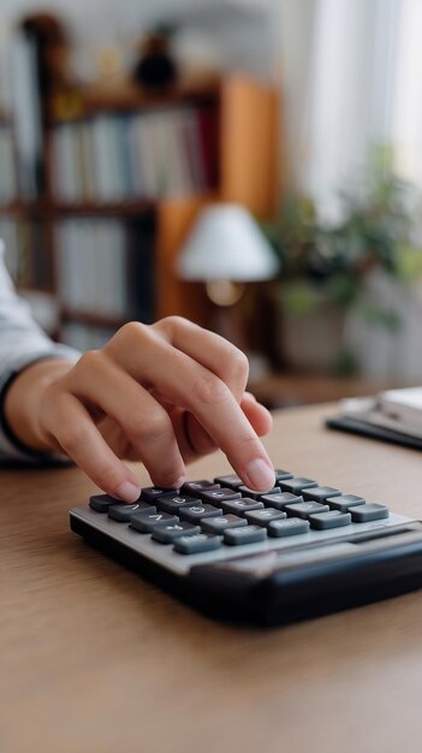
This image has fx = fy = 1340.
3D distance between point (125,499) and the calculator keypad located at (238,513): 5 cm.
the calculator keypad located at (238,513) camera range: 54 cm.
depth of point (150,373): 57 cm.
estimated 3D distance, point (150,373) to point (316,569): 11 cm.
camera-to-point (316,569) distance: 52 cm.
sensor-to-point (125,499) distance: 55 cm.
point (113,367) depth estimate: 57 cm.
